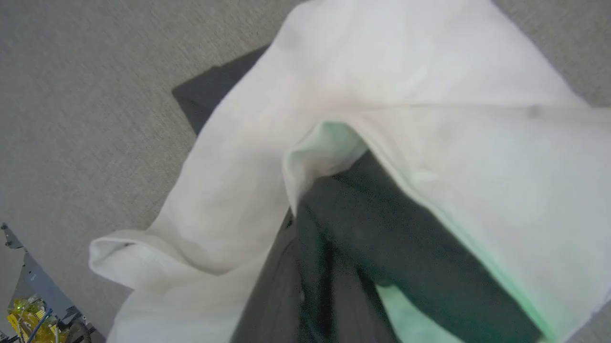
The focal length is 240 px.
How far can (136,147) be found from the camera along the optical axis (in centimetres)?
11.7

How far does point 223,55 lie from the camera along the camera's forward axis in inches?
4.37

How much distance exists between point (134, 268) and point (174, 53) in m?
0.11

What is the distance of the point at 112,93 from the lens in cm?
11.6

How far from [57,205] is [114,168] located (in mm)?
45

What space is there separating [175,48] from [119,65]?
0.03 m

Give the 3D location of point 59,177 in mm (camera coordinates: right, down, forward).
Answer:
(-135, 4, 123)

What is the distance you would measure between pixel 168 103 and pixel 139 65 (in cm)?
2.4

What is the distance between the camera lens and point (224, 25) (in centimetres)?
11.0

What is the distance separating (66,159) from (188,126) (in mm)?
75

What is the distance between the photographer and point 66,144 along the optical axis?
121mm

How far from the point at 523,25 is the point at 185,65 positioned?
0.16 m

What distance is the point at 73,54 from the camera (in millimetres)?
117

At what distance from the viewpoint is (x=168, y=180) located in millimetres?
117

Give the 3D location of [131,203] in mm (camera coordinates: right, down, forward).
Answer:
(-90, 17, 120)

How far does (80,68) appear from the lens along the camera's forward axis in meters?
0.12

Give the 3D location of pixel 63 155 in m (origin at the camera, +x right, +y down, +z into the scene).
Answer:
(-0.131, -0.008, 0.122)

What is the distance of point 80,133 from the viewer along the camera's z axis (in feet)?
0.39
